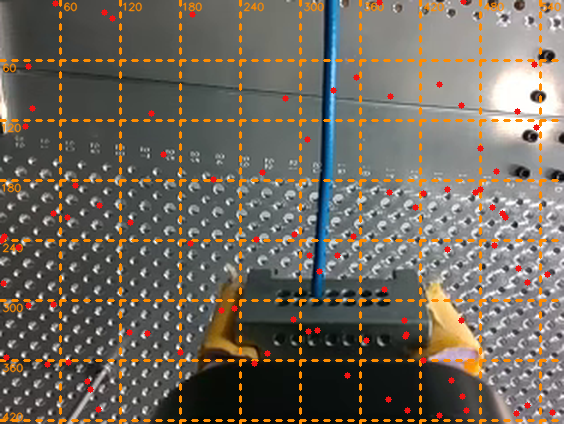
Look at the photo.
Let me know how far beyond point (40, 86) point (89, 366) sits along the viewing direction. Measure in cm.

I'd say 6.9 cm.

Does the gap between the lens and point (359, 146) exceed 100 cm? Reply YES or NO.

NO

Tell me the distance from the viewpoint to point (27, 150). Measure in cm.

It's roughly 45.0 cm from the lens.

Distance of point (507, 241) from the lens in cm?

I'd say 44.5 cm.

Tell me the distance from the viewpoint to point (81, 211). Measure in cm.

That's 46.2 cm.

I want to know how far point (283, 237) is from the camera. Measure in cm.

Close to 45.7 cm.

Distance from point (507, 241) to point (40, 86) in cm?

It's about 39.9 cm.

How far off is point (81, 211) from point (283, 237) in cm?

About 17.0 cm apart.

